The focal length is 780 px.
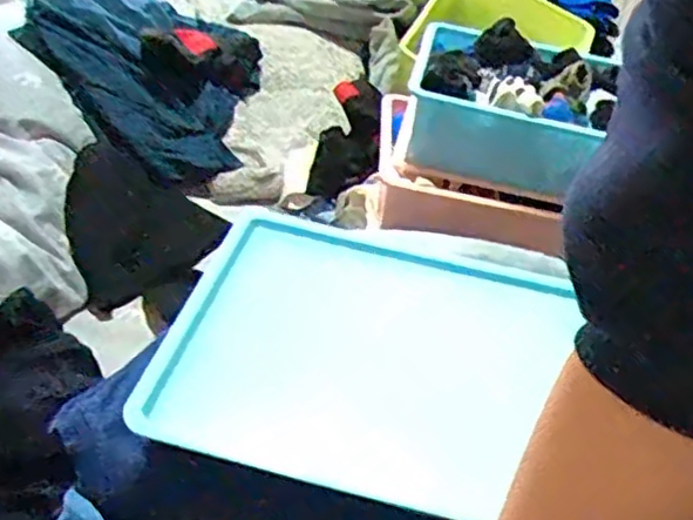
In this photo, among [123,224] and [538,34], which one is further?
[538,34]

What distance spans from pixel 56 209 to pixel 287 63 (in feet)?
1.474

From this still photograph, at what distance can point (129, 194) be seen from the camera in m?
0.910

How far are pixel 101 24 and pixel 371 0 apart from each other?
1.294 ft

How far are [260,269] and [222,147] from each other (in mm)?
436

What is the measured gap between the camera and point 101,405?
57.3cm

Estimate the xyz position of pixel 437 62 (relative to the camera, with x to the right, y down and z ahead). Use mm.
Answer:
(92, -197, 783)

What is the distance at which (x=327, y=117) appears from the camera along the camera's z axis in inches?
44.28

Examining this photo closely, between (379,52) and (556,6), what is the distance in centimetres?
32.2

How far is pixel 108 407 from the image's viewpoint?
570 mm

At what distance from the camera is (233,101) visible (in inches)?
42.44

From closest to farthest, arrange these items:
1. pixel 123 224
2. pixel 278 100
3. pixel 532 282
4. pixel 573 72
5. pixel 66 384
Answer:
pixel 532 282 < pixel 66 384 < pixel 573 72 < pixel 123 224 < pixel 278 100

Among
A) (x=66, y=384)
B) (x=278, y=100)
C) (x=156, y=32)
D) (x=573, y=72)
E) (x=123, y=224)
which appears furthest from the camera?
(x=278, y=100)

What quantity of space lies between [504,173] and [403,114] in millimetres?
168

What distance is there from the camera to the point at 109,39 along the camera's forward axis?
3.137ft

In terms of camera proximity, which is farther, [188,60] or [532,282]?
[188,60]

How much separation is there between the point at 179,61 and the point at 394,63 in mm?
298

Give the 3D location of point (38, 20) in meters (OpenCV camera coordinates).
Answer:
(-0.370, -0.287, 0.946)

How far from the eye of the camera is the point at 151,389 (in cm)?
50.2

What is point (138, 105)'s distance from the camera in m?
0.948

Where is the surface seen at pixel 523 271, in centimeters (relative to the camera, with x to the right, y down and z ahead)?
(14.6, 1.0, 64.4)

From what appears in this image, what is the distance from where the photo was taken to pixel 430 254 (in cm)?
65.4

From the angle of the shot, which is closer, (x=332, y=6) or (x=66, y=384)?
(x=66, y=384)
